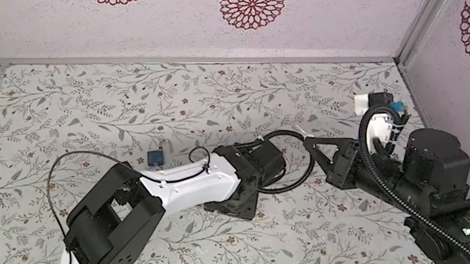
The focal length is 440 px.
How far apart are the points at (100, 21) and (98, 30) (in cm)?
3.6
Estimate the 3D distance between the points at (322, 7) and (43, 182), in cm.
83.3
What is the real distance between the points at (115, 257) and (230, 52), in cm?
84.7
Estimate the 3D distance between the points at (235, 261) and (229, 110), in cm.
39.4
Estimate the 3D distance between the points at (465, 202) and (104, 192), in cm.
45.3
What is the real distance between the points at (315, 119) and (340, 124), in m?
0.062
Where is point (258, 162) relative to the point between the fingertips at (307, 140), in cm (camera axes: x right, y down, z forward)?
-6.9, 4.4, 5.9
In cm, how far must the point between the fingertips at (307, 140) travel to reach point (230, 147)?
12.5
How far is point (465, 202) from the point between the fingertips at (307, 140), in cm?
23.0
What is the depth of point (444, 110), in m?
1.113
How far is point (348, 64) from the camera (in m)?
1.236
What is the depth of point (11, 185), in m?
0.993
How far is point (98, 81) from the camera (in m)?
1.189
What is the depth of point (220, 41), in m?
1.243
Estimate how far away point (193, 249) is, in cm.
89.4
